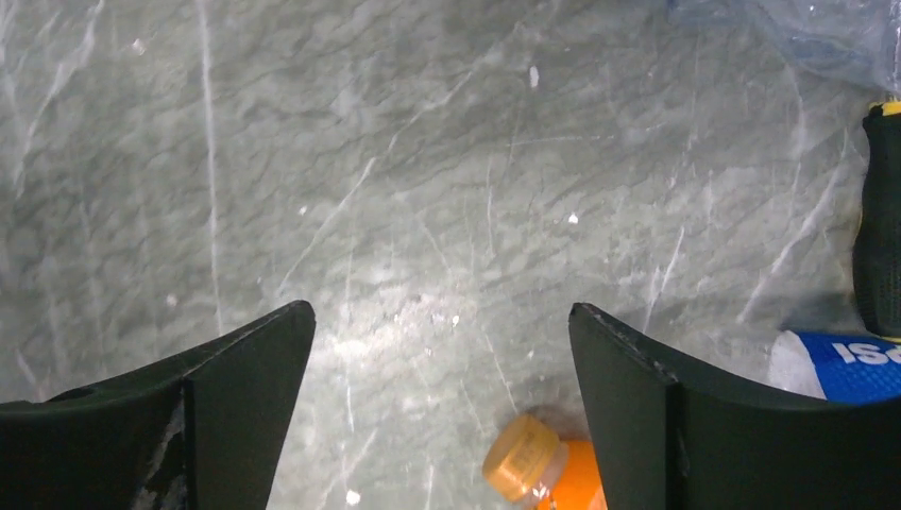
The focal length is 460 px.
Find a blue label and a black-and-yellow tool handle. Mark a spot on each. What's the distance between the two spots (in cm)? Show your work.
Blue label: at (855, 360), depth ≈ 19.2 cm
Black-and-yellow tool handle: at (877, 244), depth ≈ 19.3 cm
Offset across the image ≈ 5.0 cm
Depth offset = 19.3 − 19.2 = 0.1 cm
Distance = √(offset across the image² + depth offset²) = √(5.0² + 0.1²) = 5.0 cm
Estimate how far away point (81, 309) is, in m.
0.266
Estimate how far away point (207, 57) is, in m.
0.216
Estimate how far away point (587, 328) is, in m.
0.129
